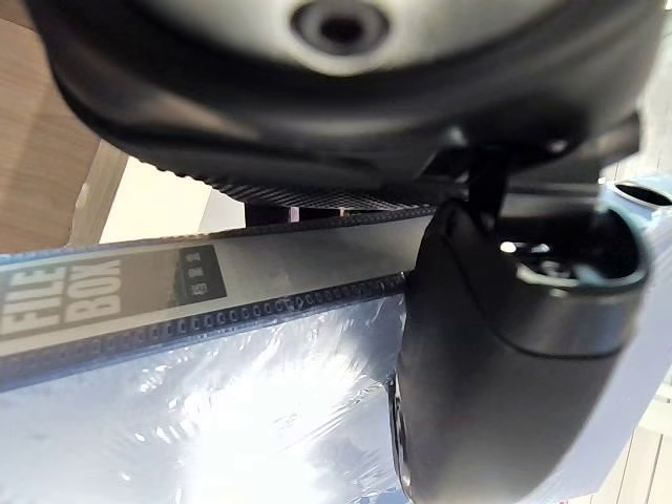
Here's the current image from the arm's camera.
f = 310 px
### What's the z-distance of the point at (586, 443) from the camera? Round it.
roughly 0.15 metres

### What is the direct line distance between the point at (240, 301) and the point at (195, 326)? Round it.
roughly 0.01 metres

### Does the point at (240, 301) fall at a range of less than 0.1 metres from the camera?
yes

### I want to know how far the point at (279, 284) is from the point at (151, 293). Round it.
roughly 0.03 metres

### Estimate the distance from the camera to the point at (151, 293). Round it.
roughly 0.07 metres

